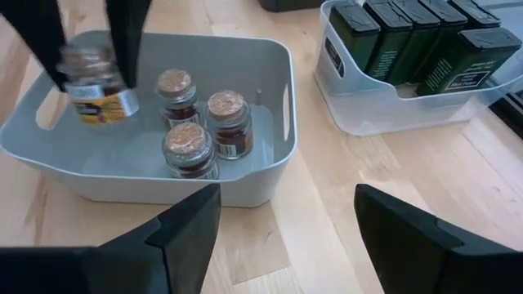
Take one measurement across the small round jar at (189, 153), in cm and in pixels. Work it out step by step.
Real span ~ 3.6 cm
Edge pixels: (166, 159), (213, 148)
Span in pixels = sqrt((213 - 166)**2 + (159 - 148)**2) = 48 px
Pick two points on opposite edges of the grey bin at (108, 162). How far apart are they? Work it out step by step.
Real span ~ 15.6 cm
Edge pixels: (145, 202), (152, 34)
Span in pixels = sqrt((152 - 145)**2 + (202 - 34)**2) = 168 px
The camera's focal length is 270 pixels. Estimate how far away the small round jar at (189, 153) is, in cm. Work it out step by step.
Distance from the camera = focal length * real span / span in pixels = 270 * 3.6 / 48 = 20.2 cm
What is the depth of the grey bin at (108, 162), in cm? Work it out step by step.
Distance from the camera = focal length * real span / span in pixels = 270 * 15.6 / 168 = 25.1 cm
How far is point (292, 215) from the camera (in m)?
0.23
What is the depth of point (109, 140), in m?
0.27
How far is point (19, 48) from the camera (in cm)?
33.9
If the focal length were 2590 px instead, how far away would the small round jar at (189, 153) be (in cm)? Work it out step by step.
Distance from the camera = focal length * real span / span in pixels = 2590 * 3.6 / 48 = 194.2 cm
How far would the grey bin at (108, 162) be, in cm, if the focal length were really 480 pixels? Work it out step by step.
Distance from the camera = focal length * real span / span in pixels = 480 * 15.6 / 168 = 44.6 cm
